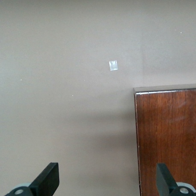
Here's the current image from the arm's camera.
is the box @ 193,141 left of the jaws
Nope.
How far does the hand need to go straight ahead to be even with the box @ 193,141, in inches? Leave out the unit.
6.6
